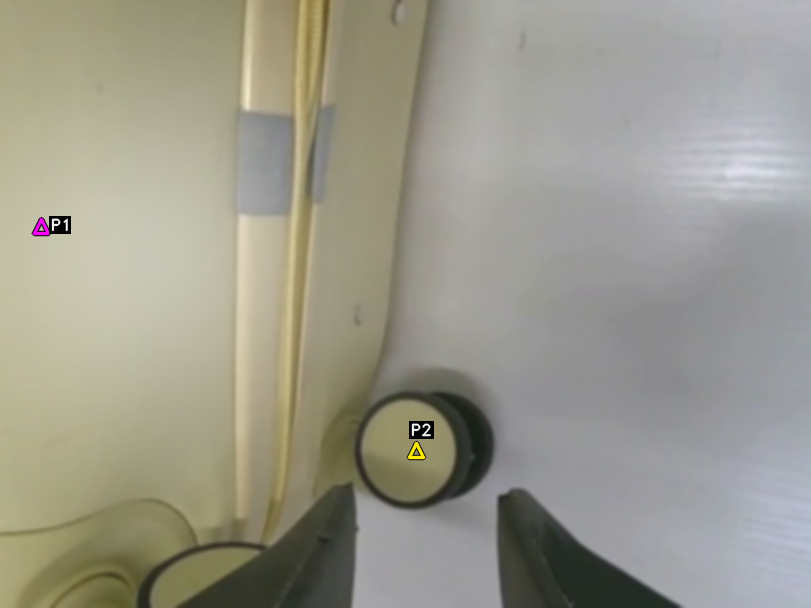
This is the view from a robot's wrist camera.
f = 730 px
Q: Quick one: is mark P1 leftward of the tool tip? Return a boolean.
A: true
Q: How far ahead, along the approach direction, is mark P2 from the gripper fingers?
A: That'd be 4.6 inches.
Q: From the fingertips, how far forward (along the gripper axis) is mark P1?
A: Looks like 3.0 inches.
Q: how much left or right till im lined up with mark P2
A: 0.2 inches left, roughly.
